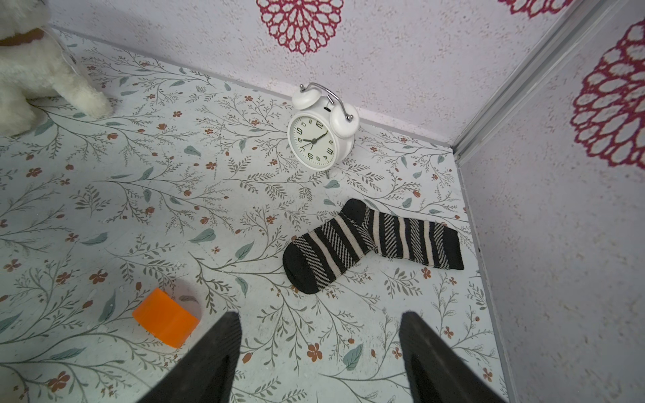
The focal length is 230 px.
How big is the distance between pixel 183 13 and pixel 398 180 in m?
0.569

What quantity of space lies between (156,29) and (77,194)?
405 millimetres

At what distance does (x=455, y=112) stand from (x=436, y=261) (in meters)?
0.360

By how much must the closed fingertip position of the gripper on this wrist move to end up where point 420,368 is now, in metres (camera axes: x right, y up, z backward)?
(0.036, -0.007, 0.014)

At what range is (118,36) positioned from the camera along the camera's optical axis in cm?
53.8

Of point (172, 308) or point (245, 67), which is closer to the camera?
point (172, 308)

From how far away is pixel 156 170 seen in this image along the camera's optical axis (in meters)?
0.368

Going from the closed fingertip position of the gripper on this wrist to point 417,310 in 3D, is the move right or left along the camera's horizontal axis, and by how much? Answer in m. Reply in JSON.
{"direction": "right", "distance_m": 0.143}

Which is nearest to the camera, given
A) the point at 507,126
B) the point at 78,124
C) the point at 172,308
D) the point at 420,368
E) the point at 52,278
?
the point at 420,368

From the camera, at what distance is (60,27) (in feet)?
1.720

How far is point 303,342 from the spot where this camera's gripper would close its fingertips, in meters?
0.223

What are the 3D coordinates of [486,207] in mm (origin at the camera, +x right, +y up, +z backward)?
(357, -21, -484)

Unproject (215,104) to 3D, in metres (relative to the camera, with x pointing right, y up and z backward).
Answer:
(-0.223, 0.184, -0.479)

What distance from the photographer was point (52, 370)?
227mm

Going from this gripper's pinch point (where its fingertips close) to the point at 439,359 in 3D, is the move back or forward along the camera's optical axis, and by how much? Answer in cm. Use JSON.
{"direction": "back", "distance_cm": 2.6}

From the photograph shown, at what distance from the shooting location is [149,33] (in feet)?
1.718

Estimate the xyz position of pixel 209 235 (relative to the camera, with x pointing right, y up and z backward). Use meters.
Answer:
(-0.161, -0.052, -0.330)

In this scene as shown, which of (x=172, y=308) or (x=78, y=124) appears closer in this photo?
(x=172, y=308)

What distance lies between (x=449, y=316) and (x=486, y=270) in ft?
0.571

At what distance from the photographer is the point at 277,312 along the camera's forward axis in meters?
0.295

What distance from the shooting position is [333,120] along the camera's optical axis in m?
0.333

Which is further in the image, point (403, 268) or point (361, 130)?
point (361, 130)

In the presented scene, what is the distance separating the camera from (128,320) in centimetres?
26.1

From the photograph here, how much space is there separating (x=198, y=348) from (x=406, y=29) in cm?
54.9

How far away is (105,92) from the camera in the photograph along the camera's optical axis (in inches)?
17.22

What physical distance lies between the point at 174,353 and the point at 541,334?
49.7 centimetres

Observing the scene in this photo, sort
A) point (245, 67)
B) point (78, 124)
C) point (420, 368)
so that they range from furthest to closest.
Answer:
point (245, 67) > point (78, 124) > point (420, 368)
